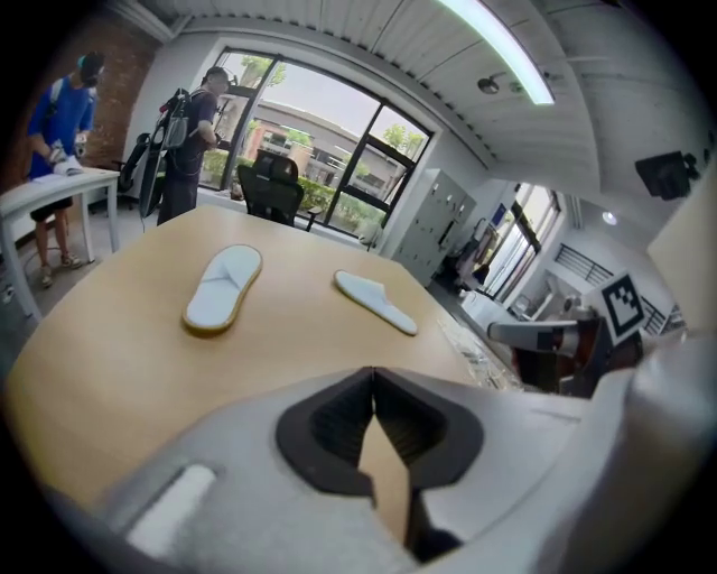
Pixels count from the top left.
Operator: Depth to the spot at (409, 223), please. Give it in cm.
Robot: 211.8 cm from the camera.
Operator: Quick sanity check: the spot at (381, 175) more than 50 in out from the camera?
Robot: Yes
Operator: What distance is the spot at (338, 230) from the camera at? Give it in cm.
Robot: It's roughly 257.1 cm from the lens.
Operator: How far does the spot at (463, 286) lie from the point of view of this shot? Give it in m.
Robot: Roughly 3.258 m from the viewpoint.
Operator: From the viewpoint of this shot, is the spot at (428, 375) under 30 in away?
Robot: Yes
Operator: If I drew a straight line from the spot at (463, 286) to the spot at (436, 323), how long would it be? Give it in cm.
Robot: Around 330.7 cm, point to point.
